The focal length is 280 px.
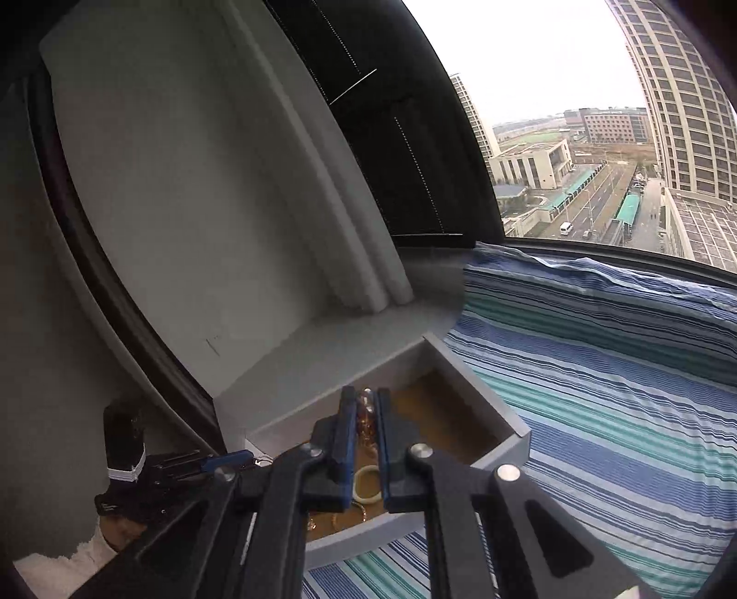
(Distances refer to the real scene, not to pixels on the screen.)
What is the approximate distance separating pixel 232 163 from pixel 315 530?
1102 mm

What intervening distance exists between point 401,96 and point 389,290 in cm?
61.0

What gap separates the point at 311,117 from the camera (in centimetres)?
62.8

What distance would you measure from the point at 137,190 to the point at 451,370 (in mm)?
1089

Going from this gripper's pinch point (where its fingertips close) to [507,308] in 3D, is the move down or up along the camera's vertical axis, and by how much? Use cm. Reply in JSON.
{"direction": "up", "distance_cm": 6.0}

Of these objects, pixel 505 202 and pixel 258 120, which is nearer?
pixel 505 202

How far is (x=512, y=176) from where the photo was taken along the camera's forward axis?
0.578 metres

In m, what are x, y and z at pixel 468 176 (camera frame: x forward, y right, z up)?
(0.649, 0.277, 0.377)

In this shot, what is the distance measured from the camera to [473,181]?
0.650 m

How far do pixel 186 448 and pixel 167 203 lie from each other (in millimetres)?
868

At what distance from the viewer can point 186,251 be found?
2.691 feet

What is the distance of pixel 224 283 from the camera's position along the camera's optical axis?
3.024 ft

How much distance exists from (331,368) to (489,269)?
1.679 feet

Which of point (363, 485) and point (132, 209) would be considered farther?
point (132, 209)

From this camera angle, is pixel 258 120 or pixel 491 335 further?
pixel 258 120

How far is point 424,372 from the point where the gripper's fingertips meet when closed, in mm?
503

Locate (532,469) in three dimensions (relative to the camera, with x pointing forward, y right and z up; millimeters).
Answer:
(341, 264, -240)

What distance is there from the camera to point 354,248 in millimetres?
833

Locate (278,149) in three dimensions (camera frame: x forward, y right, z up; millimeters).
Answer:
(751, -273, 533)

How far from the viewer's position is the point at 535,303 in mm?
546

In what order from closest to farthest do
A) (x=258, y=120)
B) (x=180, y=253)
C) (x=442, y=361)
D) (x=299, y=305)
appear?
1. (x=442, y=361)
2. (x=258, y=120)
3. (x=180, y=253)
4. (x=299, y=305)

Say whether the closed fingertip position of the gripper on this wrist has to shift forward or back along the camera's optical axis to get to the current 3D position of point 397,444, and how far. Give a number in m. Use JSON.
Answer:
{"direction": "back", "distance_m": 0.045}

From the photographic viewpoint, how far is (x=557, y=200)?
52.4 centimetres

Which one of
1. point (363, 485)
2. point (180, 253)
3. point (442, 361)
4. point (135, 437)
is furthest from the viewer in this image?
point (180, 253)

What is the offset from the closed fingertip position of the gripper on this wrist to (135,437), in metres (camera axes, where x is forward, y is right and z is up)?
(0.082, -0.251, -0.093)

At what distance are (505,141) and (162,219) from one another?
1061mm

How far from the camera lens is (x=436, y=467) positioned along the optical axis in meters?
0.069
